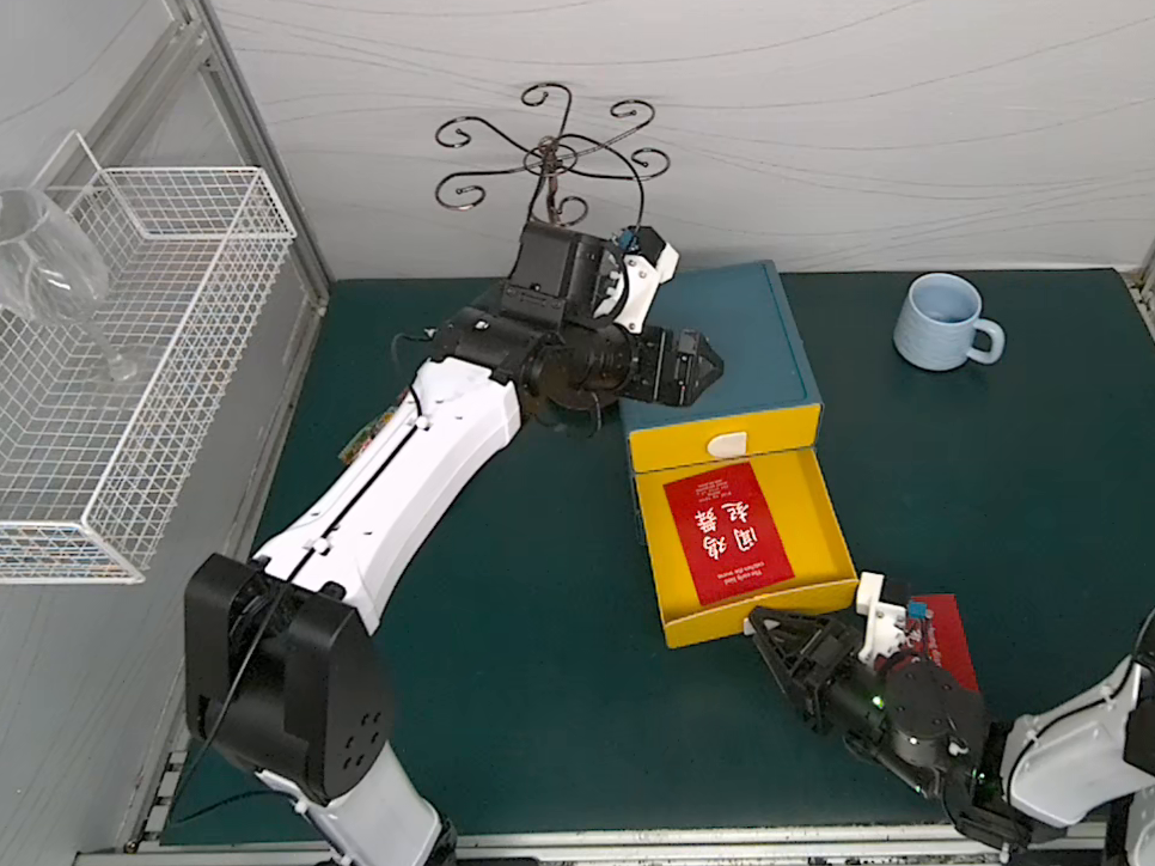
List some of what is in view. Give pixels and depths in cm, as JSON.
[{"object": "white wire basket", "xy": [13, 441], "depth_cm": 67.3}, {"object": "clear wine glass", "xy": [37, 262], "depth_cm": 67.3}]
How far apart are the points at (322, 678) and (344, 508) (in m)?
0.093
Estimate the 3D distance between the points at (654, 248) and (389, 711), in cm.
41.6
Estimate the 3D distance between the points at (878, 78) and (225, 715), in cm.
86.9
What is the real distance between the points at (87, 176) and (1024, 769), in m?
0.898
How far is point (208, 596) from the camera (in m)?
0.448
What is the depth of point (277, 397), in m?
1.167
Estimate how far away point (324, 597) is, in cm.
45.0
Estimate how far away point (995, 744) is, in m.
0.686
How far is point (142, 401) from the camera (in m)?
0.602
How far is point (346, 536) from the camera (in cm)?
47.7
